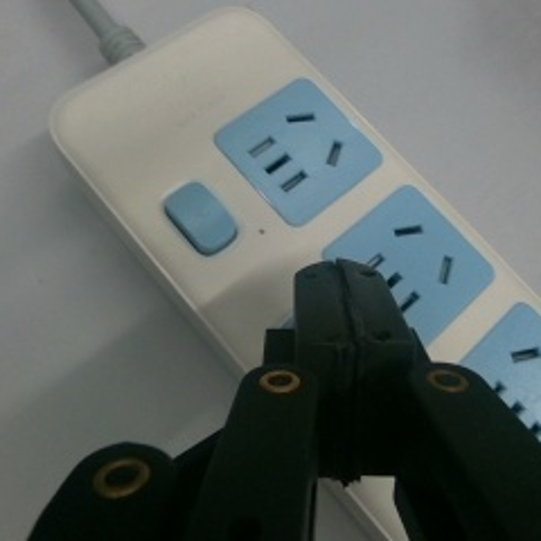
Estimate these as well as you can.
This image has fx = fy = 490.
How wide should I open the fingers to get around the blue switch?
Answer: 1.2 centimetres
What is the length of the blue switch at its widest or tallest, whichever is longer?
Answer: 1.8 centimetres
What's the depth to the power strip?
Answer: 12.4 centimetres
